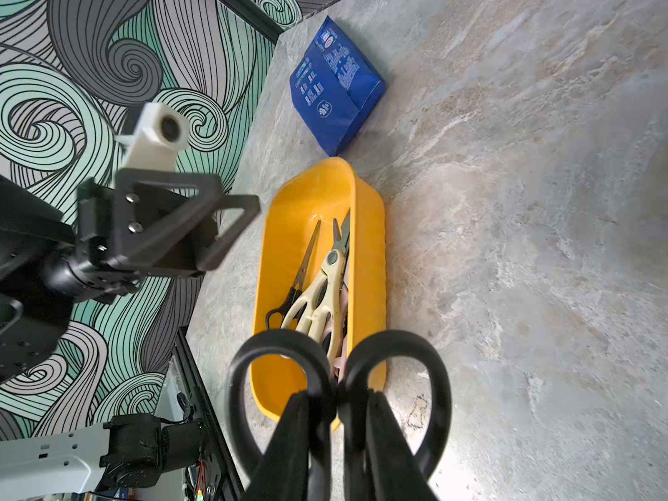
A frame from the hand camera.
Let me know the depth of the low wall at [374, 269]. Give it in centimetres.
Around 27.2 centimetres.

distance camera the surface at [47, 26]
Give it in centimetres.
Around 47.4 centimetres.

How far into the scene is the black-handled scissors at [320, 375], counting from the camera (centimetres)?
Around 8.7 centimetres.

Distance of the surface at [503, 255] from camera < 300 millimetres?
Yes.

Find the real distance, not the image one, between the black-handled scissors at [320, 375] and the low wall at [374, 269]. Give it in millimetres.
Around 191 millimetres.

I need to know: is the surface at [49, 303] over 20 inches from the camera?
No.

